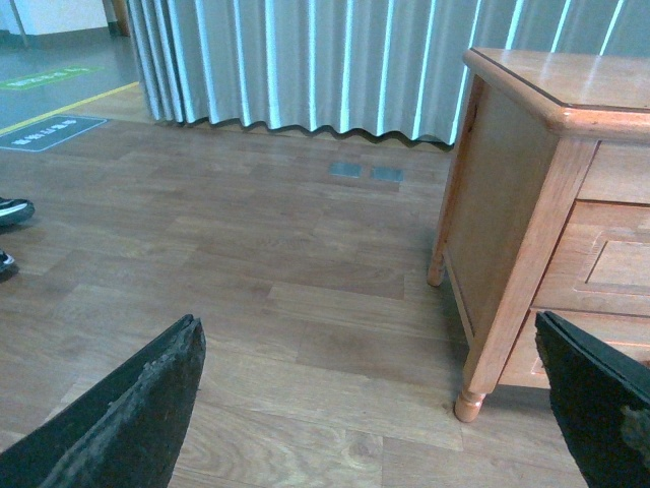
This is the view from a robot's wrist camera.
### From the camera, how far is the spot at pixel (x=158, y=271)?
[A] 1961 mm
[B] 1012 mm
[B]

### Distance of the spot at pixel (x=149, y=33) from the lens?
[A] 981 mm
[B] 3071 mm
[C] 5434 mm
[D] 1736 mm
[D]

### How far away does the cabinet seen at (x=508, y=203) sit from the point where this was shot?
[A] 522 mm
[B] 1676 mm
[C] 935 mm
[A]

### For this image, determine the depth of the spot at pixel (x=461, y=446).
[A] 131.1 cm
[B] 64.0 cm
[B]

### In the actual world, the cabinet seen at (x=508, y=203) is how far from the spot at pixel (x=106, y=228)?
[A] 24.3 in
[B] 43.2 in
[B]

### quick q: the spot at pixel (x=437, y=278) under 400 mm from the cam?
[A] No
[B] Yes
[A]

